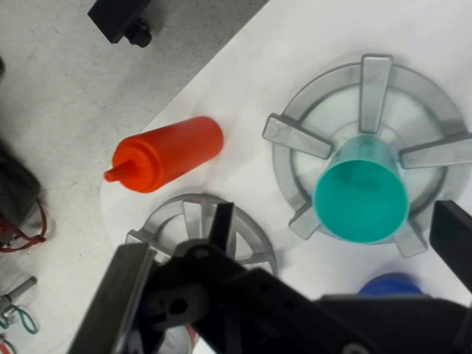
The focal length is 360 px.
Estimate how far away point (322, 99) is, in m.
0.262
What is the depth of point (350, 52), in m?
0.255
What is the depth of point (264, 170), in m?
0.302
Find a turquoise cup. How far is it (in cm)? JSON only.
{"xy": [361, 199], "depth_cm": 21.1}
